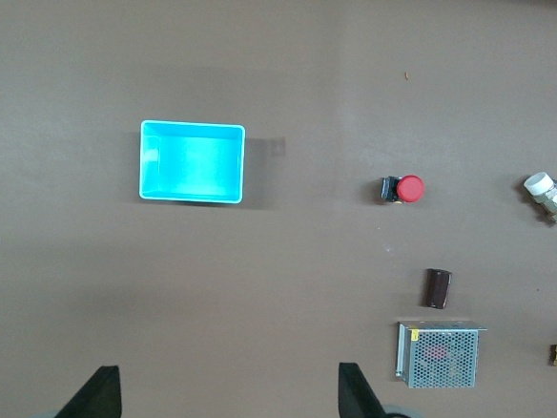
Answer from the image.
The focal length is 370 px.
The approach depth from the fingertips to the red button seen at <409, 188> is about 363 mm.
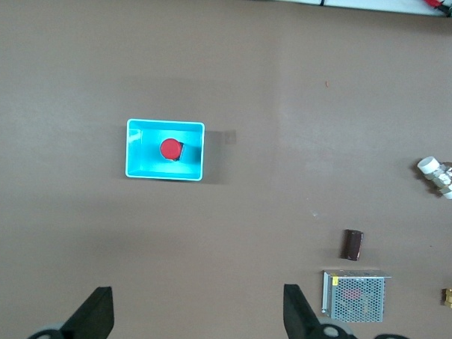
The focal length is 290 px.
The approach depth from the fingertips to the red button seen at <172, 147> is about 371 mm.
